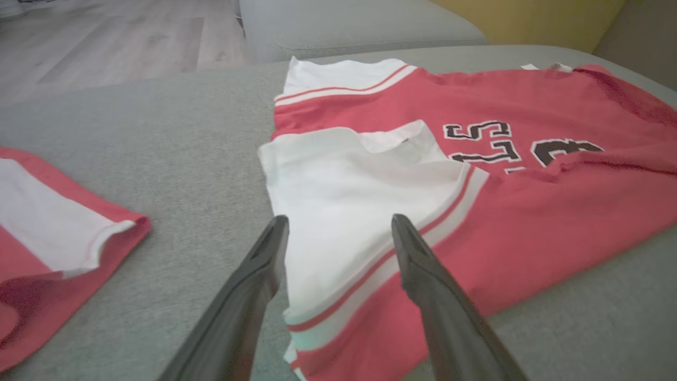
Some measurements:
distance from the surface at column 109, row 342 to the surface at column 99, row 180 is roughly 120 mm
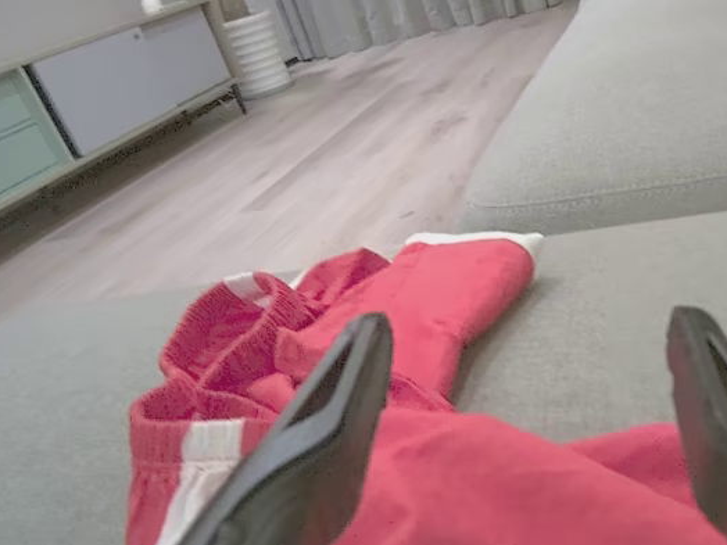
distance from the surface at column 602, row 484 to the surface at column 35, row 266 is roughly 2179 mm
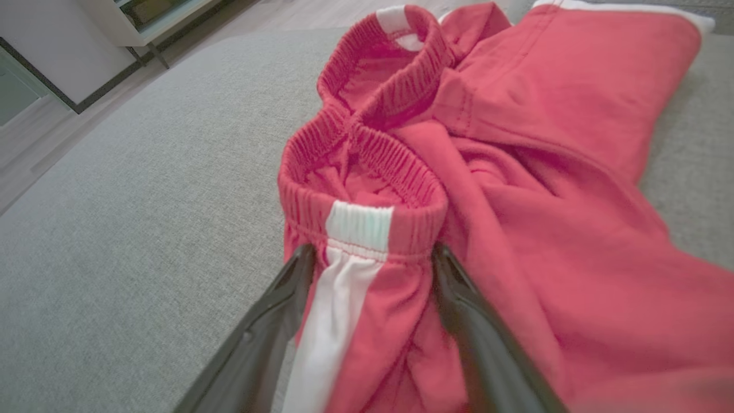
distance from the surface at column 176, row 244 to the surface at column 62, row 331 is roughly 91 mm
